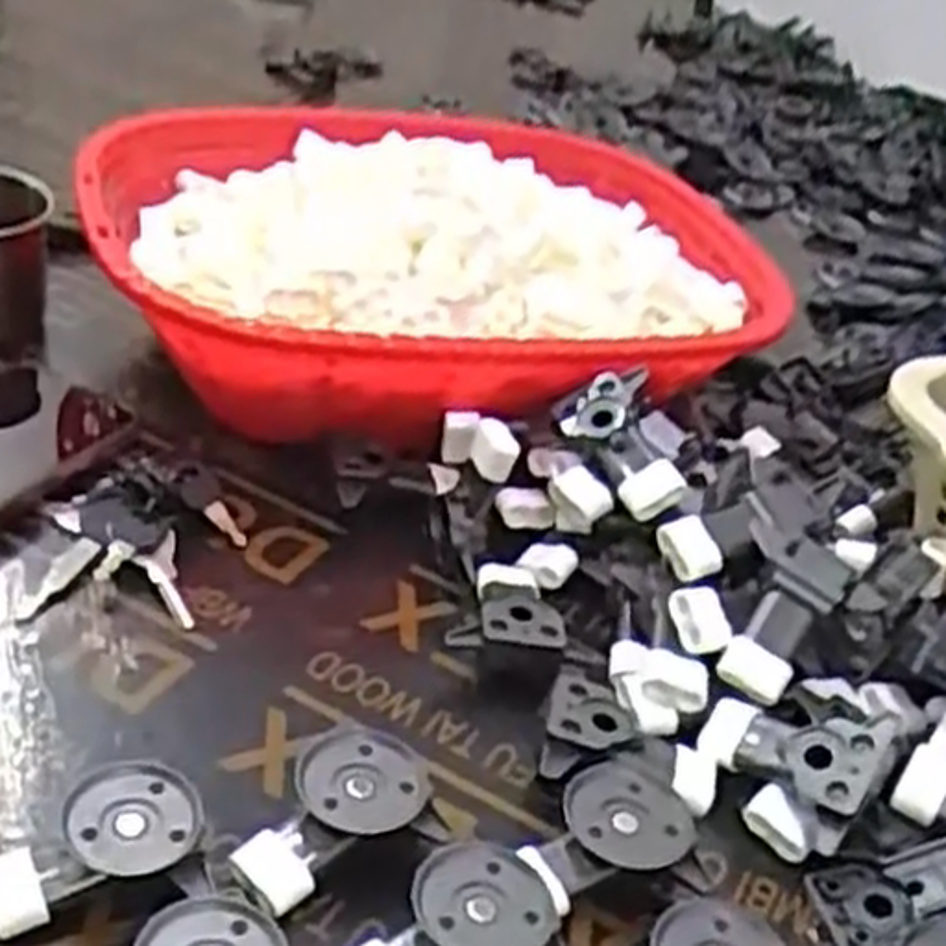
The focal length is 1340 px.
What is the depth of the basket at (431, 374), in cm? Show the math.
Opposite edges: (99, 268), (795, 291)
Real size ≈ 37.3 cm
Size in pixels = sqrt((795 - 99)^2 + (291 - 268)^2) = 696 px
Distance = focal length * real size / size in pixels = 1340 * 37.3 / 696 = 71.8 cm
